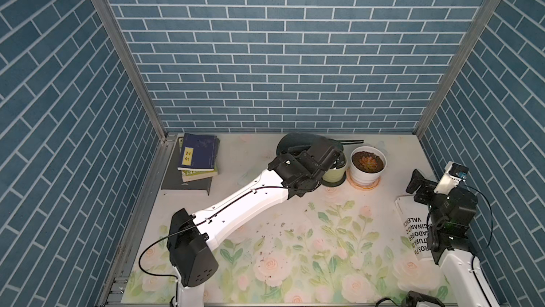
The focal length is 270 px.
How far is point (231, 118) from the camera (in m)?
1.211
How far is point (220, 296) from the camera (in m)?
0.802
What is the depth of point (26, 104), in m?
0.594
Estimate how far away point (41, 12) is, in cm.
63.1
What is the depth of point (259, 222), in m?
0.958
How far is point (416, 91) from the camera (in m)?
1.106
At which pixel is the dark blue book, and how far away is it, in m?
(193, 144), 1.087 m
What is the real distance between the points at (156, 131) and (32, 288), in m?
0.738
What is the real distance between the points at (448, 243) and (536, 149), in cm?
37.9
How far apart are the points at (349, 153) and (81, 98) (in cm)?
87.3
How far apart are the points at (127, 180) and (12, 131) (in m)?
0.454
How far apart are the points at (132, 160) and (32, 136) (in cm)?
42.5
